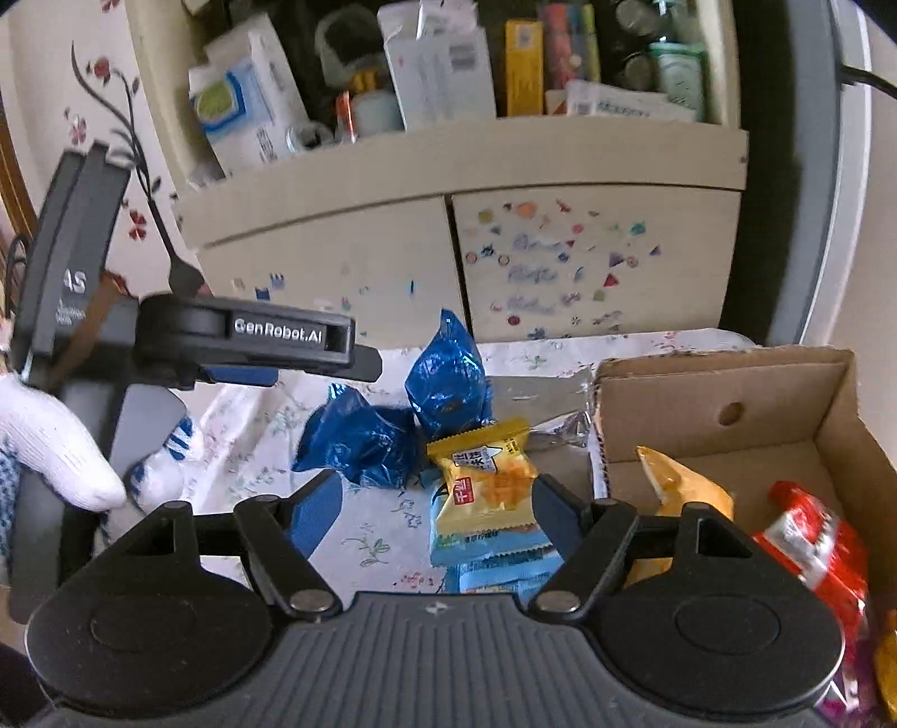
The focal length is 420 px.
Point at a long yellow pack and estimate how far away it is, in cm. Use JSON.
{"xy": [487, 469], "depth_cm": 23.6}
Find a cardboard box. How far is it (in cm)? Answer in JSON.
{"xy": [755, 418], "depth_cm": 20.8}
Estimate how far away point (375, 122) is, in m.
0.30
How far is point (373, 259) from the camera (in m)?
0.36
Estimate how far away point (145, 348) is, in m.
0.12
